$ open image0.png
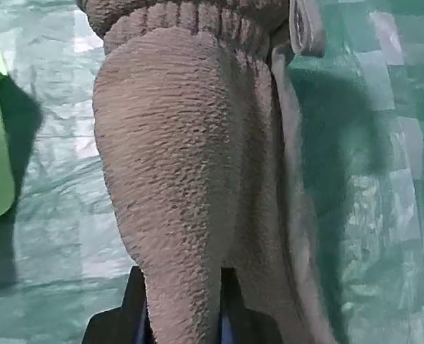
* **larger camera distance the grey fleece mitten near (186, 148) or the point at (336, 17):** the point at (336, 17)
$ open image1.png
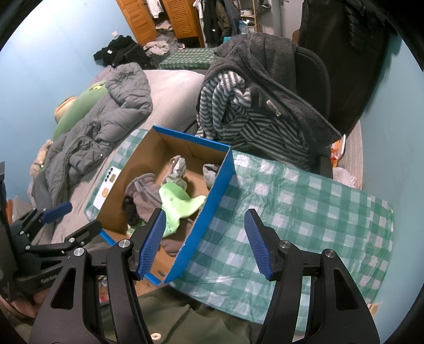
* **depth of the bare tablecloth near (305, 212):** 13.0in
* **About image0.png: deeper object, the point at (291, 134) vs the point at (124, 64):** the point at (291, 134)
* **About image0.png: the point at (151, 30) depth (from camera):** 4.5in
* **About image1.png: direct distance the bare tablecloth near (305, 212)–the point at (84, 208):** 44.2in
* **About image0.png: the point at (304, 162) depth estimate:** 6.9in
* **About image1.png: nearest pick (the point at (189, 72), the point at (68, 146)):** the point at (68, 146)
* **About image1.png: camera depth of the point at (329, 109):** 14.5in
